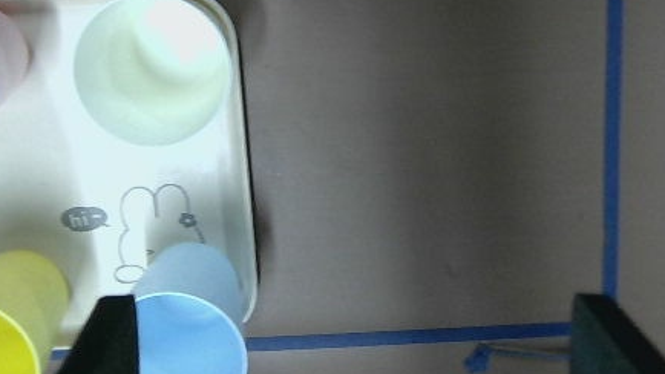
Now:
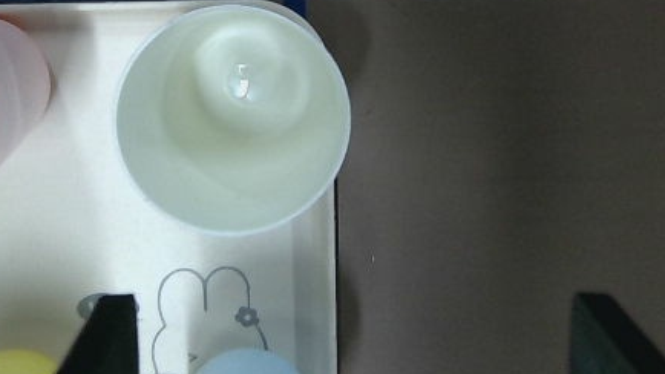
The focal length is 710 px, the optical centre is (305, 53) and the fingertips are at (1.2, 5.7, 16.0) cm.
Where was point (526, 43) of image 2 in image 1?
[380, 11]
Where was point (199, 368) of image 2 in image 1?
[154, 258]
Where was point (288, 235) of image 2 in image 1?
[214, 159]
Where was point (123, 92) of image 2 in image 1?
[78, 57]
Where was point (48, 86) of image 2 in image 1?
[26, 55]
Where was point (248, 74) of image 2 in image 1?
[172, 40]
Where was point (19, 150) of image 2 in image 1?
[7, 102]
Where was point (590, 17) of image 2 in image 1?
out of view
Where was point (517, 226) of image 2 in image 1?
[382, 148]
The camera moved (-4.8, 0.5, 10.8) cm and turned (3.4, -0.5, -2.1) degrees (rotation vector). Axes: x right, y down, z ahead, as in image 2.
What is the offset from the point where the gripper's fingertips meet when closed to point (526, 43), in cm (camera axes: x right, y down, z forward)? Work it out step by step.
Same point in image 1: (380, 11)
Lens distortion: small
Corrected for the turn = (380, 11) rotated by (-3.4, 0.5, 2.1) degrees = (387, 56)
Shift in x = 387 − 526 = -139 px
Pixels from centre = 387 − 305 = 82 px
Depth = (focal length × move right − pixels from centre × move ahead) ÷ shift = (710 × (-4.8) − 82 × 10.8) ÷ (-139) = (-3408 − 885.6) ÷ (-139) = -4293.6 ÷ (-139) = 30.9 cm
Right of the camera = (x − centre x) × depth ÷ focal length = (526 − 305) × 30.9 ÷ 710 = 9.6 cm
Down from the camera = (y − centre y) × depth ÷ focal length = (43 − 53) × 30.9 ÷ 710 = -0.4 cm
From the fingertips = (right, down, depth) − fingertips = (9.6, -0.4, 30.9) − (1.2, 5.7, 16.0) = (8.4, -6.1, 14.9) cm
Would the fingertips close on that exact spot? no
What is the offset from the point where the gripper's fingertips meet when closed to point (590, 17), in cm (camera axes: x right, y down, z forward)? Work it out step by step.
Same point in image 1: out of view, so can't triangulate
Depth by eye ≈ 30.9 cm
Right of the camera = (x − centre x) × depth ÷ focal length = (590 − 305) × 30.9 ÷ 710 = 12.4 cm
Down from the camera = (y − centre y) × depth ÷ focal length = (17 − 53) × 30.9 ÷ 710 = -1.6 cm
From the fingertips = (right, down, depth) − fingertips = (12.4, -1.6, 30.9) − (1.2, 5.7, 16.0) = (11.2, -7.3, 14.9) cm
Would the fingertips close on that exact spot? no
